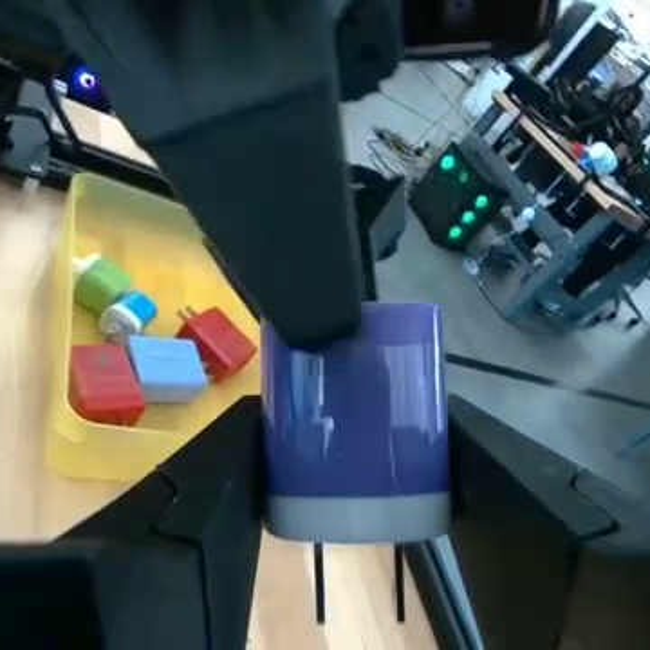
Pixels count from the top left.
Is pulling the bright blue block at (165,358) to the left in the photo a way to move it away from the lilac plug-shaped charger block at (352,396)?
Yes
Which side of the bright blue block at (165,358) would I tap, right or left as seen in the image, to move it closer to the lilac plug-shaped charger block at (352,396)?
Left
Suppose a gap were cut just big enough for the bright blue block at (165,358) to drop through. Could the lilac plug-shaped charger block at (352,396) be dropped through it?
Yes
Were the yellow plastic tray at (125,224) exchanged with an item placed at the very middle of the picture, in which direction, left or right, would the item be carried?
Left
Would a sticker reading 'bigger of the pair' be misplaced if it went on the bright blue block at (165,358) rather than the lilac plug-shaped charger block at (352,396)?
No
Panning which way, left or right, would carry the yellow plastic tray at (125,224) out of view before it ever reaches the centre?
Right
